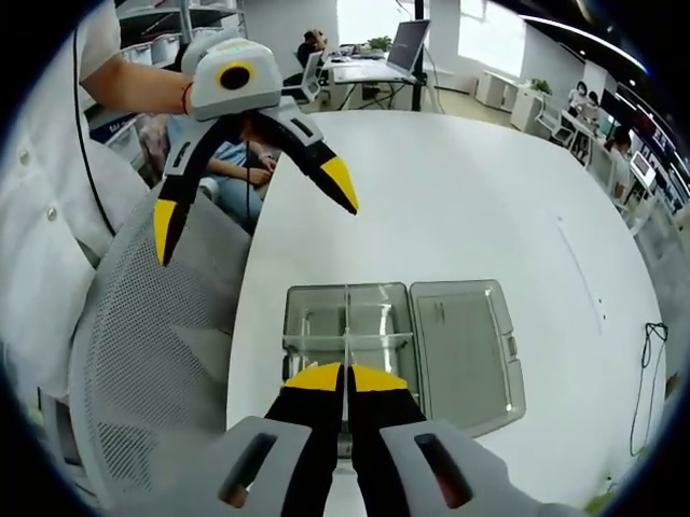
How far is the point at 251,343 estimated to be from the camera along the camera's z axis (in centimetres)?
23.0

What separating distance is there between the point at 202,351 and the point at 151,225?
0.520 feet

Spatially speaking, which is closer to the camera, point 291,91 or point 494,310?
point 494,310

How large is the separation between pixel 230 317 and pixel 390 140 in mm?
476

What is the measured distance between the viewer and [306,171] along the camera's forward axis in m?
0.182

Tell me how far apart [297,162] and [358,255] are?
0.144m

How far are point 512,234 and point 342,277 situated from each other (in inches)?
11.15

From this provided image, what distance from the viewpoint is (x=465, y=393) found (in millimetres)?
167

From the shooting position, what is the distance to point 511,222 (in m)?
0.310

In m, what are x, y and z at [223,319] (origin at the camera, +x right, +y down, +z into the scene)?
(-0.155, 0.071, 0.254)

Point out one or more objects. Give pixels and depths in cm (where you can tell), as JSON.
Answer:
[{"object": "grey mesh chair", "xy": [151, 344]}, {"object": "box", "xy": [312, 322], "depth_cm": 24.1}]

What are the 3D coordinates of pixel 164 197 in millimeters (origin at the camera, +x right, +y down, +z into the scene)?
(-135, -49, 125)

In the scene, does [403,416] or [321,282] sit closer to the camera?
[403,416]

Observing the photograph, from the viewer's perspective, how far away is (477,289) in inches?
8.71

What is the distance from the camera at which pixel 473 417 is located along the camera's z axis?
152 mm

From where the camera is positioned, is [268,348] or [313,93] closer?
[268,348]

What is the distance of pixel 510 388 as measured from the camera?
0.524 ft

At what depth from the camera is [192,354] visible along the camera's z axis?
20.3 cm
